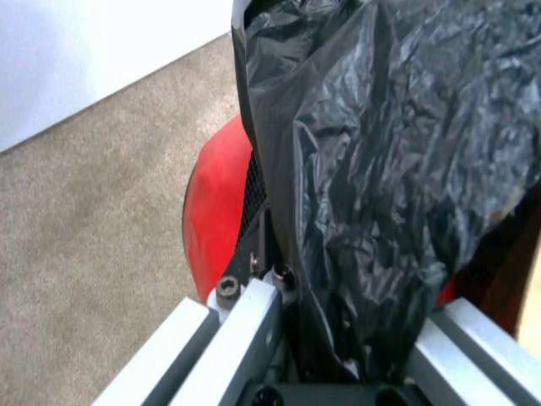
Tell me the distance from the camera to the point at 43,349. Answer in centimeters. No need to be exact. Approx. 35 cm
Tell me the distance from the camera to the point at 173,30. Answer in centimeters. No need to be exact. Approx. 61 cm
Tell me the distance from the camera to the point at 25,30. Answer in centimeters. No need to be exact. Approx. 32 cm
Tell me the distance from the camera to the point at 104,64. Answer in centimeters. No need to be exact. Approx. 48 cm
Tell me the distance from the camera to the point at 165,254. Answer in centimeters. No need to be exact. Approx. 49 cm
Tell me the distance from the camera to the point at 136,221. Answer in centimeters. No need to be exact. Approx. 48 cm
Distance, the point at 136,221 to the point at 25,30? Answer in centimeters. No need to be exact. Approx. 24 cm
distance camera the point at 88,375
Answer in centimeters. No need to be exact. Approx. 36 cm
